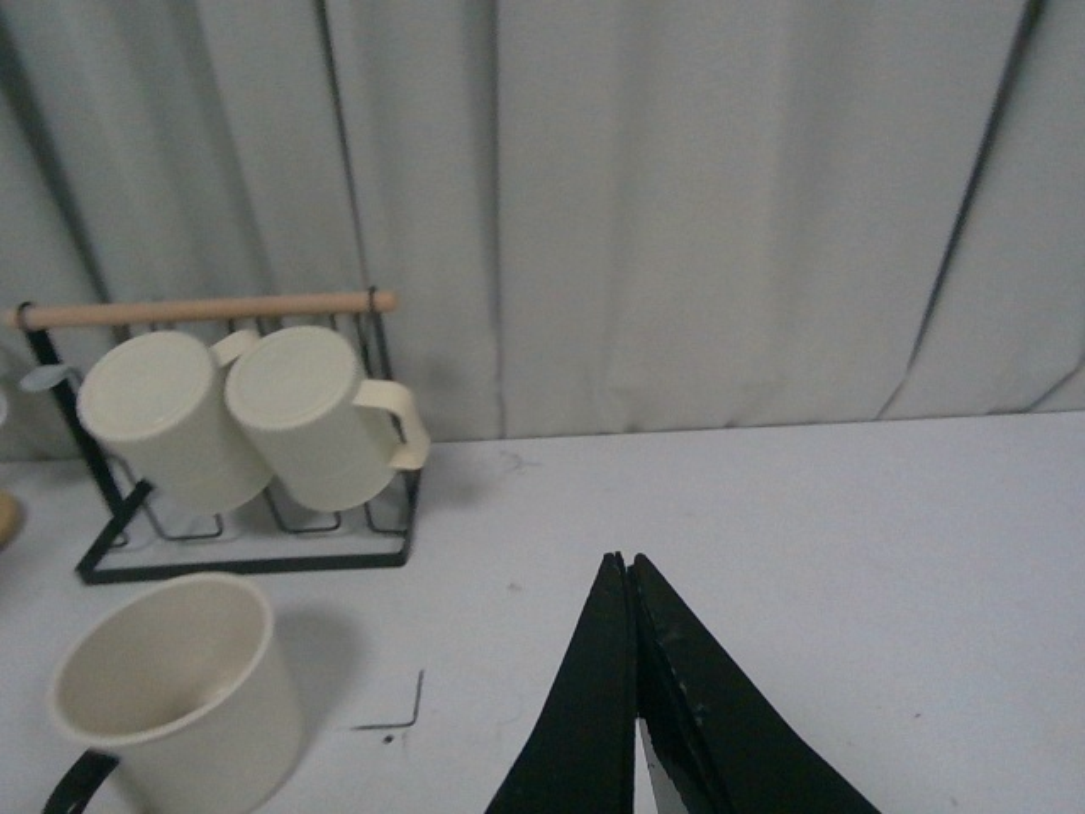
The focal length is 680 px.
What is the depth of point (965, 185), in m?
0.458
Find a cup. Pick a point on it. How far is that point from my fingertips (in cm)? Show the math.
Where the fingertips would meet: at (596, 566), depth ≈ 10.0 cm
Cup: at (178, 730), depth ≈ 26.9 cm
Forward = object depth - fingertip depth = 26.9 - 10.0 = 16.9 cm
Right of the fingertips ≈ -15.5 cm
Down from the fingertips ≈ 10.4 cm
Distance = √(forward² + right² + down²) = √(16.9² + (-15.5)² + 10.4²) = 25.2 cm
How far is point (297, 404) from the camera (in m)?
0.367
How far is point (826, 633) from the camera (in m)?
0.414
